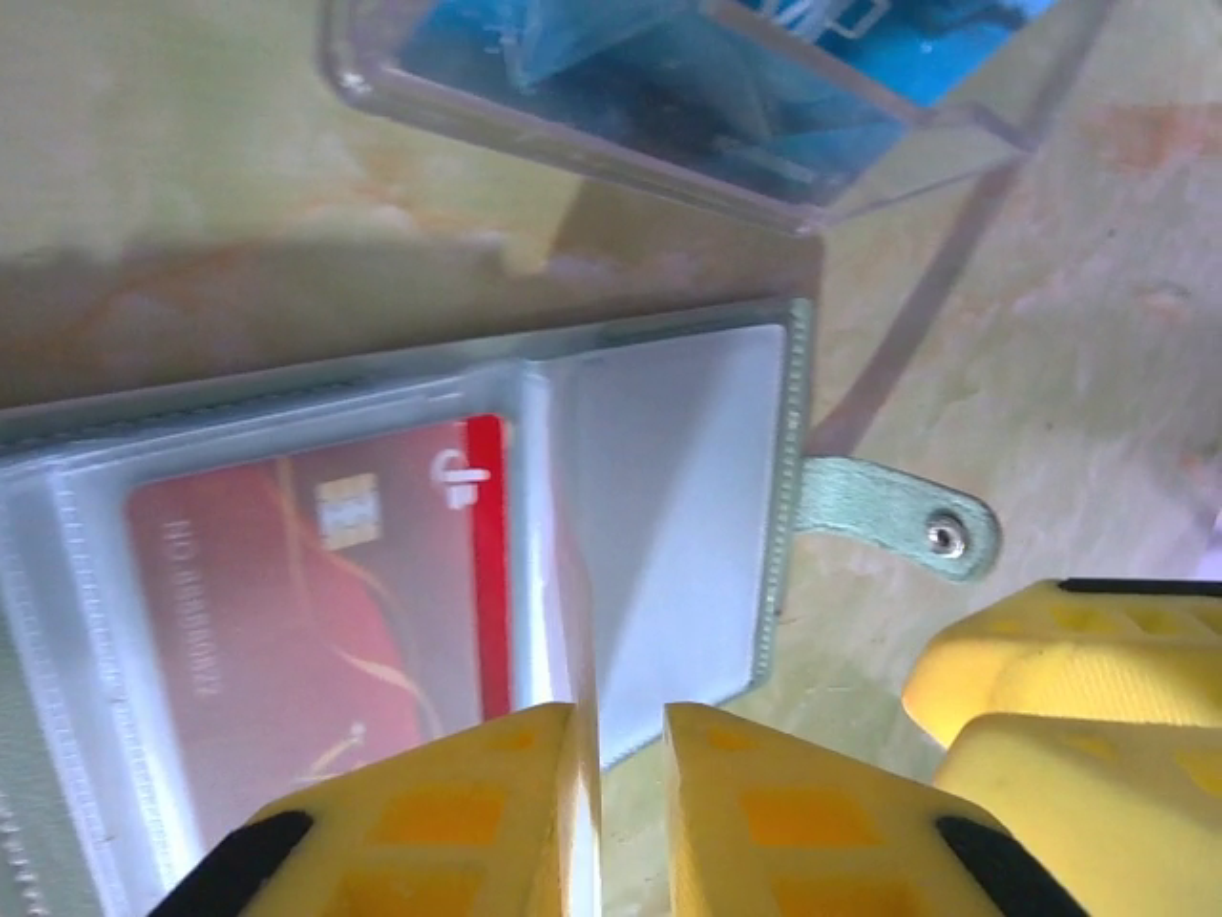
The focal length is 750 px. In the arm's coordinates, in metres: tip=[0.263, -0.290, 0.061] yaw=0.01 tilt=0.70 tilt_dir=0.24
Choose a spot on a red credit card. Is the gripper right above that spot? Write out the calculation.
Red credit card: at (329, 583)
Spot straight below the gripper: (464, 568)
Error right in the image ~ -0.022 m
Error up in the image ~ 0.005 m
Image right, in the arm's axes = (cos(yaw), sin(yaw)) = (cos(0.01), sin(0.01)) = (1.000, 0.010)
Image up, in the arm's axes = (-sin(yaw), cos(yaw)) = (-0.010, 1.000)
Move = error right * image right + error up * image up = -0.022 * (1.000, 0.010) + 0.005 * (-0.010, 1.000) = (-0.022, 0.005) m
Goal = tip + move = (0.263, -0.290) + (-0.022, 0.005) = (0.241, -0.285) m
Distance to move = sqrt((-0.022)**2 + 0.005**2) = 0.023 m
Lined up (within 0.02 m)? 0.023 >= 0.02, so no
